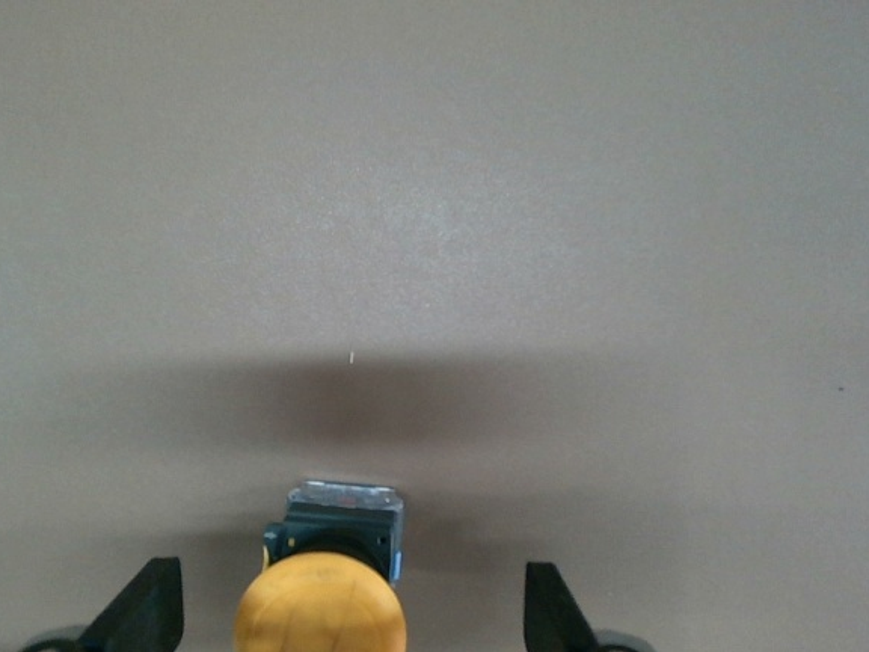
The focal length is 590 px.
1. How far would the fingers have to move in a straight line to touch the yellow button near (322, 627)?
3.6 cm
